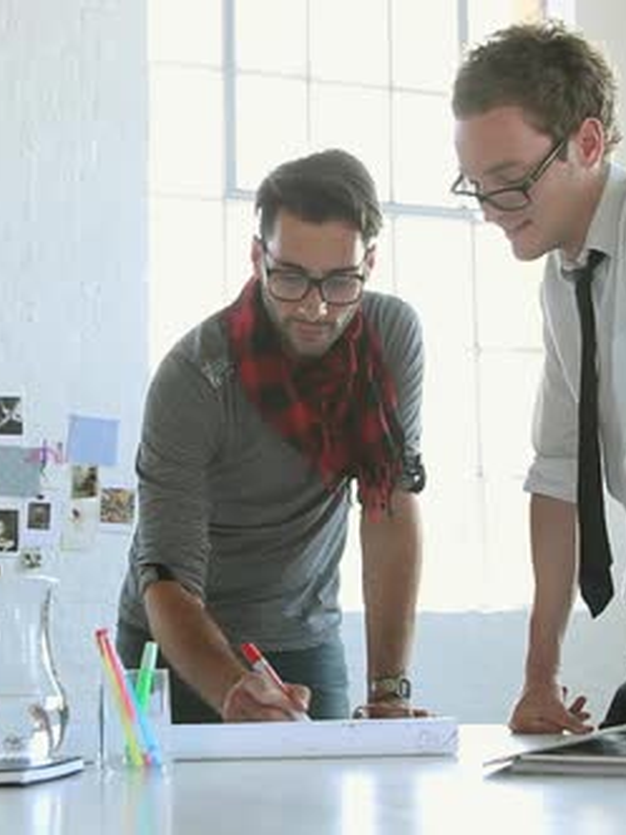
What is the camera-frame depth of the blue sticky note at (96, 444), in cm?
422.3
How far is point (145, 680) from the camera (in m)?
1.425
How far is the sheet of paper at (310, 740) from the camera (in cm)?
147.4
